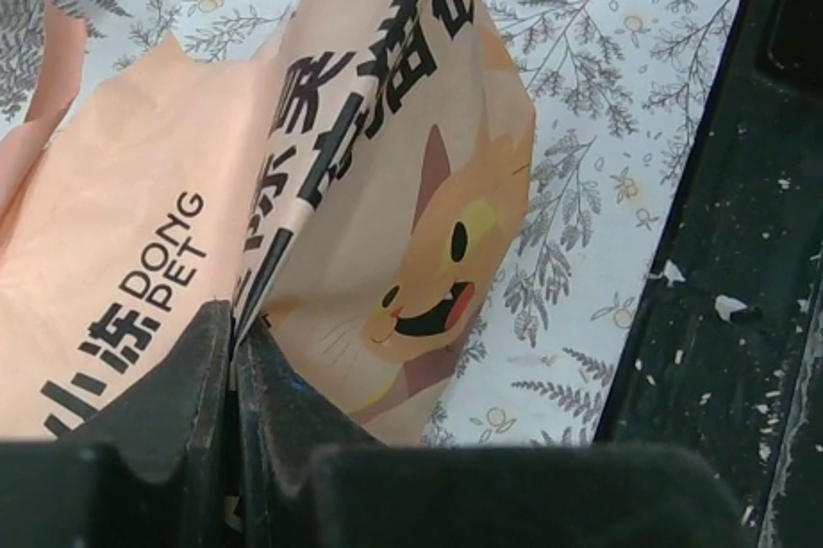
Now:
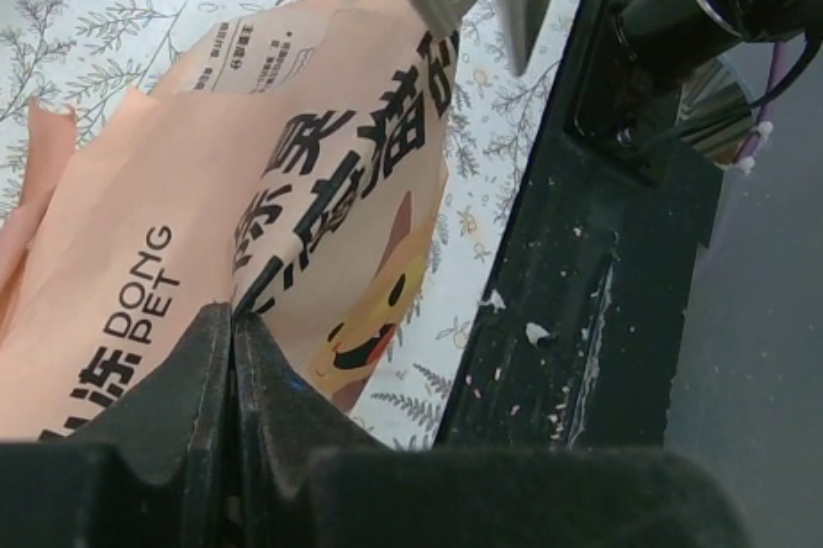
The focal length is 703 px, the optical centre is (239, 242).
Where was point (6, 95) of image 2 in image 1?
hidden
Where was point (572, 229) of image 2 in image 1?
[776, 181]
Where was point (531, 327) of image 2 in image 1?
[722, 300]
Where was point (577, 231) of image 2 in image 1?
[784, 183]
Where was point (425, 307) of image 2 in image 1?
[575, 285]
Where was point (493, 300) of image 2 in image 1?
[667, 272]
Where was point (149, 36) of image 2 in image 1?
[253, 42]
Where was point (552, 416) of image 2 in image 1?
[761, 406]
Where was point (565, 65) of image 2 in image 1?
out of view
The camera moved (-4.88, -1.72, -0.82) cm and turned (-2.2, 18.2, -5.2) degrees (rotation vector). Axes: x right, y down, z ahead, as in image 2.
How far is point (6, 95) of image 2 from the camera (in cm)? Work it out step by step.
In image 1: hidden, so can't triangulate
Depth by eye ≈ 31.2 cm
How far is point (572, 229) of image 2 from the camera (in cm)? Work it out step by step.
In image 1: (776, 181)
Lens distortion: too large to triangulate
Depth by eye ≈ 39.7 cm
